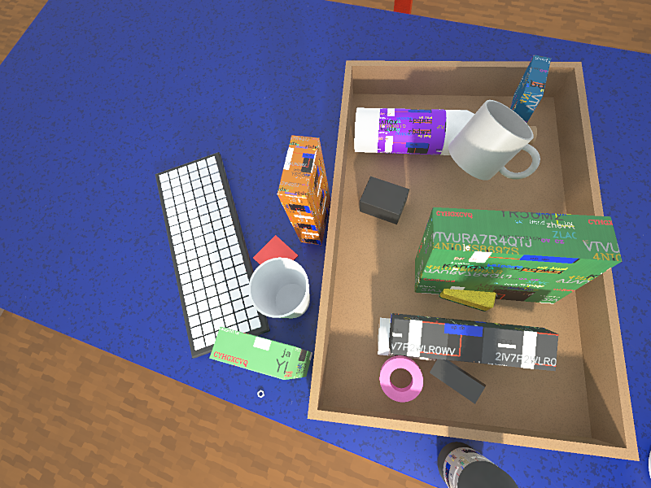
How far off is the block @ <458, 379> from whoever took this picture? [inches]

Approx. 19.3 in.

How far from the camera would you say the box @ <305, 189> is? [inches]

Approx. 18.3 in.

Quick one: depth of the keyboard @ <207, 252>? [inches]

Approx. 25.3 in.

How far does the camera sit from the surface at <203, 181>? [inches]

Approx. 27.0 in.

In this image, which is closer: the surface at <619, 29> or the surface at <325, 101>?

The surface at <325, 101>.

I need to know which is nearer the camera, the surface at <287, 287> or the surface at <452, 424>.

The surface at <452, 424>.

